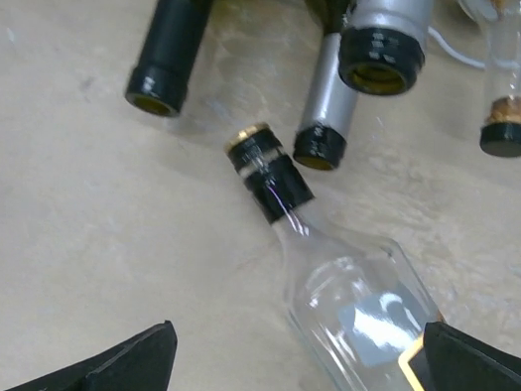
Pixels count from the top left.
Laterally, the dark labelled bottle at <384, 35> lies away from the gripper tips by 1 in right.
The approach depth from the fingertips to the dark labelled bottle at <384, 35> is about 2 in.
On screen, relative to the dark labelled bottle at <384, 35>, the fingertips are lower.
